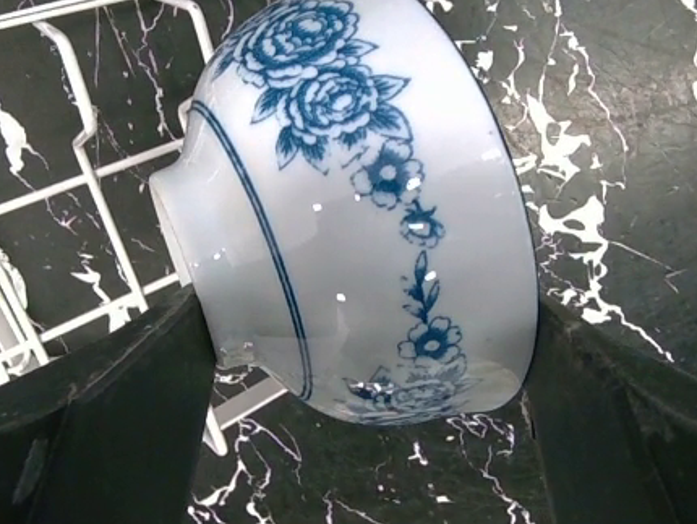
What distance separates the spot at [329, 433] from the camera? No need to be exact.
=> 13 inches
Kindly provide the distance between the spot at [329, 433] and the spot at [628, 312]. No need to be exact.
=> 6 inches
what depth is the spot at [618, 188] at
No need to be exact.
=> 10 inches
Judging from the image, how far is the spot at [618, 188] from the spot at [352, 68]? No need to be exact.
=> 7 inches
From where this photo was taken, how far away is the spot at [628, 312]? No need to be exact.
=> 11 inches
